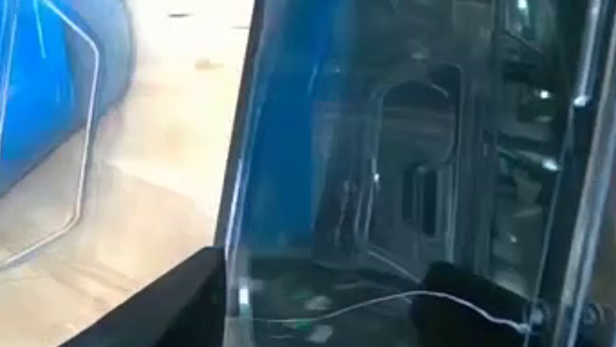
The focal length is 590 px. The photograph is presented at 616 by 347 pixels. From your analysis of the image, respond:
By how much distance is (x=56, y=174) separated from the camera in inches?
12.52

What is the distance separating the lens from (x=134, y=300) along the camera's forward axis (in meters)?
0.080

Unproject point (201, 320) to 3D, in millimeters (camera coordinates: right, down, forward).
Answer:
(-15, 21, 84)

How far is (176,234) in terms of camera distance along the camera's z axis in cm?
25.4

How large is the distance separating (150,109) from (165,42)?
0.031 m

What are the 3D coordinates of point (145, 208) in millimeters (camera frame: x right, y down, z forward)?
(-75, 16, 268)

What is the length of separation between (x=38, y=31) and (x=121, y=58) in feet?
0.131

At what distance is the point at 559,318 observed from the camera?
76 mm

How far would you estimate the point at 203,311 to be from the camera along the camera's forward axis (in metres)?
0.085

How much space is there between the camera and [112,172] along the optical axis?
285 mm

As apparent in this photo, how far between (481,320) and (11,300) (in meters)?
0.329

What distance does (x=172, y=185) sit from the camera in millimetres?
257

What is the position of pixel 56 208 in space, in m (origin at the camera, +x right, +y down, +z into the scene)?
(-0.138, 0.019, 0.316)

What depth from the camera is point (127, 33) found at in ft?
0.924

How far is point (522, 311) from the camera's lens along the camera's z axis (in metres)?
0.084
